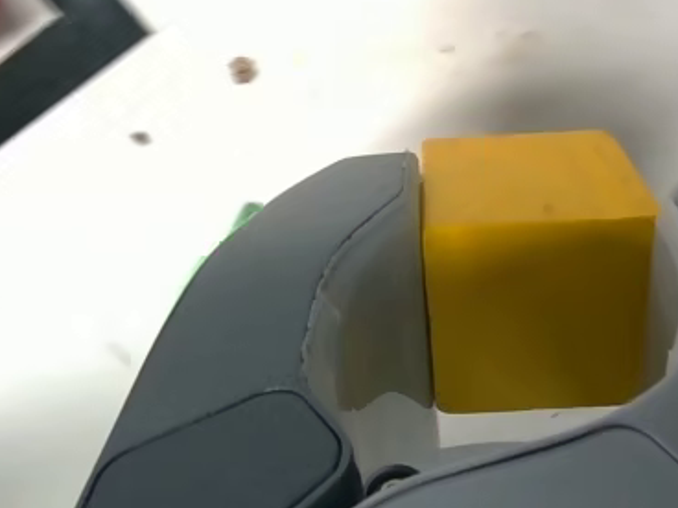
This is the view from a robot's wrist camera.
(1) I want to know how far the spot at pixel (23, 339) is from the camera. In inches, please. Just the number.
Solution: 10.3
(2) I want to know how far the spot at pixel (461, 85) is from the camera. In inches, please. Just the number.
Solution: 8.3
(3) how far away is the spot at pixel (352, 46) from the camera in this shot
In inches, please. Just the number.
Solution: 8.2
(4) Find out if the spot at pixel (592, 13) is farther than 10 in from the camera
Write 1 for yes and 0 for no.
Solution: 0
